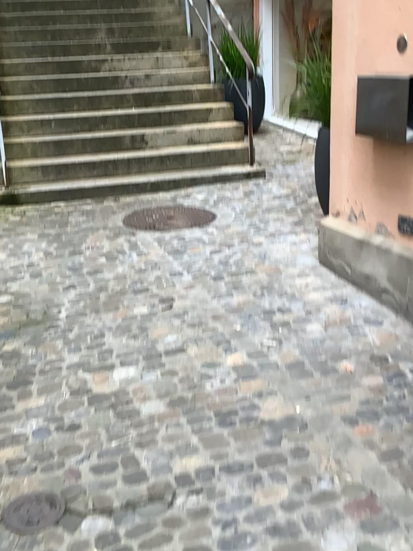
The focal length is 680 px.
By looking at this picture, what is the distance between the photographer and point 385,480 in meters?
2.24

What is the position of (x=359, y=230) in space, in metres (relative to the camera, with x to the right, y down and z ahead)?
(0.80, -0.23, 3.59)

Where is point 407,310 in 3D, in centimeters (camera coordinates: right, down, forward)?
(96, 17, 332)

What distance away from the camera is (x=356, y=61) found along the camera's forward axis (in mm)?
3381

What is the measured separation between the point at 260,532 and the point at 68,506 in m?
0.60

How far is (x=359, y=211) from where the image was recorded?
3620 mm

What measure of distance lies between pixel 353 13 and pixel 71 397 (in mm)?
2279

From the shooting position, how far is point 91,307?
3585mm

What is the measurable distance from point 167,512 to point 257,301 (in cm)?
163

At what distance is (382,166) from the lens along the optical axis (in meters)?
3.37

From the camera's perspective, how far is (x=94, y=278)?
3982mm

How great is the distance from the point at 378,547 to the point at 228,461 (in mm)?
569

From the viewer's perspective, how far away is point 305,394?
108 inches

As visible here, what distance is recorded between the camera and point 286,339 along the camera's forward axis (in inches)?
125

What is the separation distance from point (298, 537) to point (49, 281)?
7.82 feet

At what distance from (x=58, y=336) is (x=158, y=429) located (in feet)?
3.13

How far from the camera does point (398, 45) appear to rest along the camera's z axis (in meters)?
3.08

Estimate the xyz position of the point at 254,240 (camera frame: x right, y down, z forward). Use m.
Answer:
(0.32, -0.23, 4.54)
